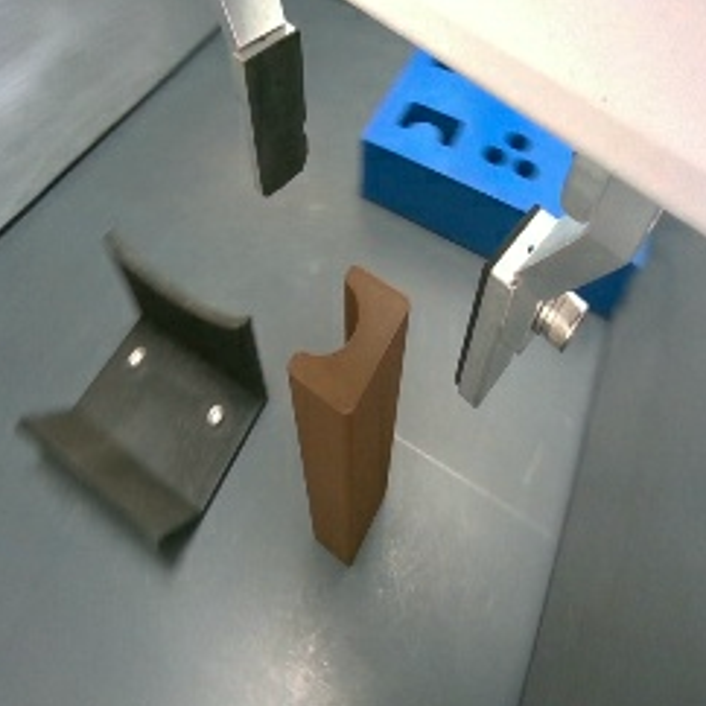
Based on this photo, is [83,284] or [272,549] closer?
[272,549]

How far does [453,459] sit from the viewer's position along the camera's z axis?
31.6 cm

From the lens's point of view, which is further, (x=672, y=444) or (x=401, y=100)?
(x=401, y=100)

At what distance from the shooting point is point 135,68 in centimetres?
48.5

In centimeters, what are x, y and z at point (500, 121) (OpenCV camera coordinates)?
(12.9, -15.2, 39.6)

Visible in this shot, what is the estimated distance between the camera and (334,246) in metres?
0.402

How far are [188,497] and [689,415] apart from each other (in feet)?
1.025

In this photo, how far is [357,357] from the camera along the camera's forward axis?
0.562 ft

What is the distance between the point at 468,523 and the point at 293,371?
179mm

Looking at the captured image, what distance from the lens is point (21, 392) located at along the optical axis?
33.8 cm

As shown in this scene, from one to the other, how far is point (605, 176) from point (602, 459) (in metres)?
0.245

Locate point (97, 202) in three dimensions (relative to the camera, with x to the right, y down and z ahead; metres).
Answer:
(-0.242, -0.107, 0.425)

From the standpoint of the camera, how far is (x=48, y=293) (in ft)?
1.240

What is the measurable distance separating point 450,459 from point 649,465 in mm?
118

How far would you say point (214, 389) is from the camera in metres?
0.331

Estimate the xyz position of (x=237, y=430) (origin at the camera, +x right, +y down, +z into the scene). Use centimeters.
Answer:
(-8.1, 4.1, 31.8)

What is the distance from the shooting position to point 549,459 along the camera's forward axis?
316mm

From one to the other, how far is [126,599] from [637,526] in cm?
30.2

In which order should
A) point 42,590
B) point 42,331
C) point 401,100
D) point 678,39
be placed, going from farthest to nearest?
point 401,100, point 42,331, point 42,590, point 678,39

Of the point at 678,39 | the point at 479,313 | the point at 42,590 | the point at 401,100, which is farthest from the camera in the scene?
the point at 401,100

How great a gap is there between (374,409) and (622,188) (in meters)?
0.119

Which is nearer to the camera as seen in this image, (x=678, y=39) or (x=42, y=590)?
(x=678, y=39)

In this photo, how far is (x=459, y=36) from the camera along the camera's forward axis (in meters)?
0.087
